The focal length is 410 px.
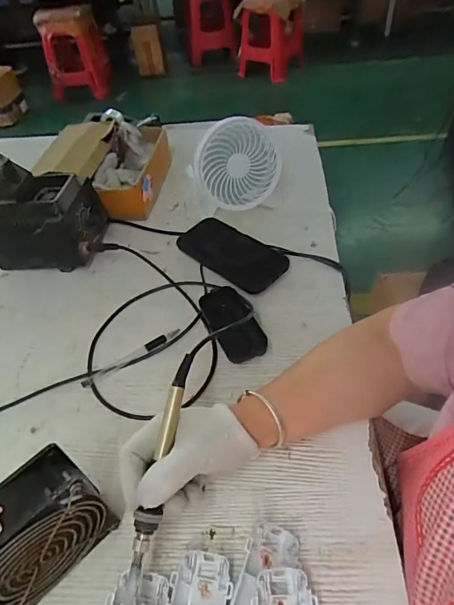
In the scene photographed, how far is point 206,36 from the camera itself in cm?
214.3

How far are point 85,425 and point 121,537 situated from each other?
4.86 inches

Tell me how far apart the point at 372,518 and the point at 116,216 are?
1.740 ft

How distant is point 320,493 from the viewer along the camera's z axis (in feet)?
1.277

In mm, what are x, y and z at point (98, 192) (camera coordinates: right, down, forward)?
(-193, -166, 620)

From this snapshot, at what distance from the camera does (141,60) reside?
1949 millimetres

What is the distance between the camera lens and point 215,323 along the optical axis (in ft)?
1.619

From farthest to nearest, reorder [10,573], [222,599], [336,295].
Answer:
[336,295]
[222,599]
[10,573]

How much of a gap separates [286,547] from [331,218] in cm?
47.6

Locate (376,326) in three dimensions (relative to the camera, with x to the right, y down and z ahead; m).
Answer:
(0.158, 0.026, 0.433)

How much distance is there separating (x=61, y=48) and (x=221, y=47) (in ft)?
3.172

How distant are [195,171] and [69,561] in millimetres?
465

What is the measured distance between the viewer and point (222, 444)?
1.149ft

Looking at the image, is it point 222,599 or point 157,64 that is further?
point 157,64

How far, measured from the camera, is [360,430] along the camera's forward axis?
42.4 centimetres

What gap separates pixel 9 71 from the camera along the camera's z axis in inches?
72.13

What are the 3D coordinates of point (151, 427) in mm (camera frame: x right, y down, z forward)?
(-66, 110, 360)

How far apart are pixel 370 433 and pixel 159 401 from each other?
0.742 feet

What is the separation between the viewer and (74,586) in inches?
13.81

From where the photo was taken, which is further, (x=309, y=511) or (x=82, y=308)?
(x=82, y=308)

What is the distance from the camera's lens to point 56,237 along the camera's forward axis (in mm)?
557

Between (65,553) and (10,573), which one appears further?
(65,553)

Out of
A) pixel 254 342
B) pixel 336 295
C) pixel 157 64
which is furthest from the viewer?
pixel 157 64
